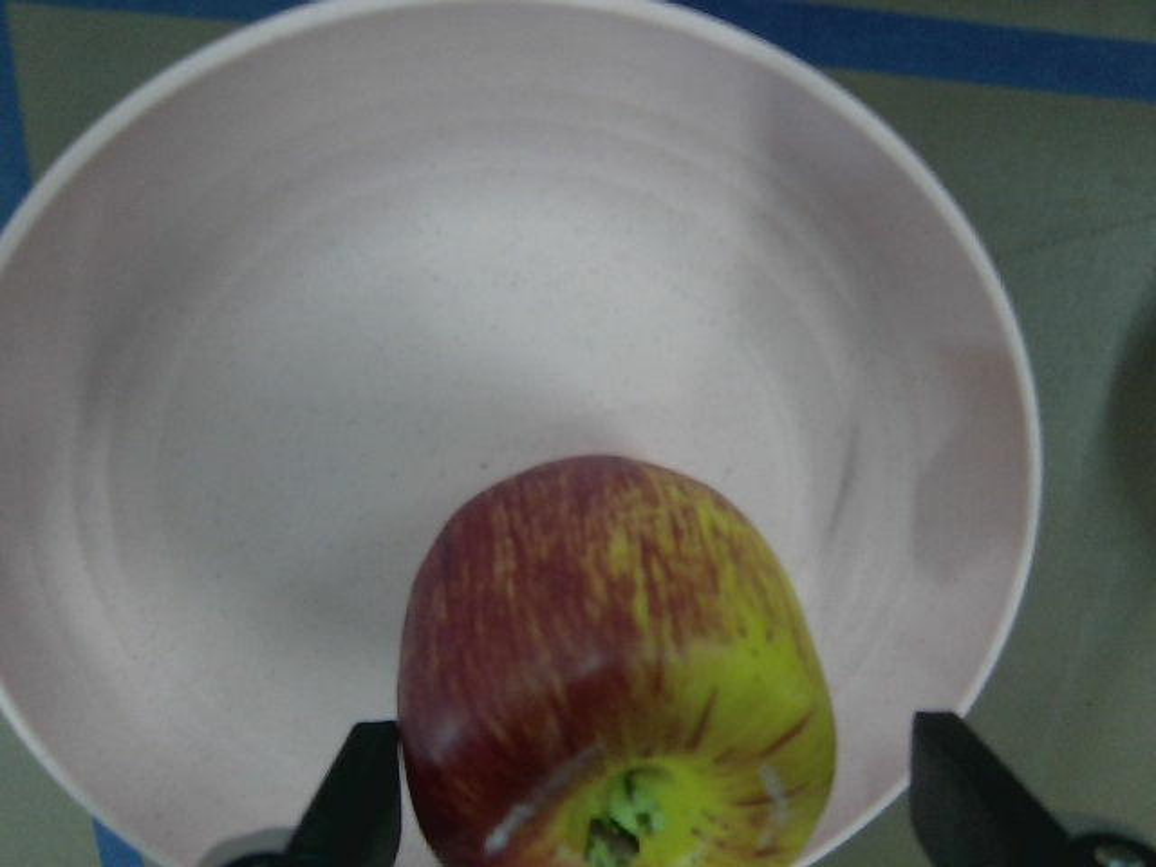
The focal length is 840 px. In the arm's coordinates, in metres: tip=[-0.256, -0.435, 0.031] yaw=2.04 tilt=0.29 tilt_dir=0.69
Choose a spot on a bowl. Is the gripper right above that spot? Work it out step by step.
Bowl: pixel (387, 257)
Going straight down, the gripper lands at: (629, 645)
Offset right in the picture ≈ -0.045 m
Offset up in the picture ≈ 0.088 m
Picture right, in the arm's axes = (cos(yaw), sin(yaw)) = (cos(2.04), sin(2.04)) = (-0.452, 0.892)
Picture up, in the arm's axes = (-sin(yaw), cos(yaw)) = (-0.892, -0.452)
Move = offset right × picture right + offset up × picture up = -0.045 × (-0.452, 0.892) + 0.088 × (-0.892, -0.452) = (-0.058, -0.080) m
Goal = tip + move = (-0.256, -0.435) + (-0.058, -0.080) = (-0.314, -0.515) m
Length of the move = √((-0.058)² + (-0.080)²) = 0.099 m
Lined up (within 0.02 m)? 0.099 ≥ 0.02, so no
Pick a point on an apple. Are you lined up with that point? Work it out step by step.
Apple: pixel (616, 703)
Going straight down, the gripper lands at: (629, 645)
Offset right in the picture ≈ -0.010 m
Offset up in the picture ≈ 0.040 m (as if seen from straight overhead; perspective puts the point's pixel below the landing spot)
Picture right, in the arm's axes = (cos(yaw), sin(yaw)) = (cos(2.04), sin(2.04)) = (-0.452, 0.892)
Picture up, in the arm's axes = (-sin(yaw), cos(yaw)) = (-0.892, -0.452)
Move = offset right × picture right + offset up × picture up = -0.010 × (-0.452, 0.892) + 0.040 × (-0.892, -0.452) = (-0.031, -0.027) m
Goal = tip + move = (-0.256, -0.435) + (-0.031, -0.027) = (-0.287, -0.462) m
Length of the move = √((-0.031)² + (-0.027)²) = 0.041 m
Lined up (within 0.02 m)? 0.041 ≥ 0.02, so no
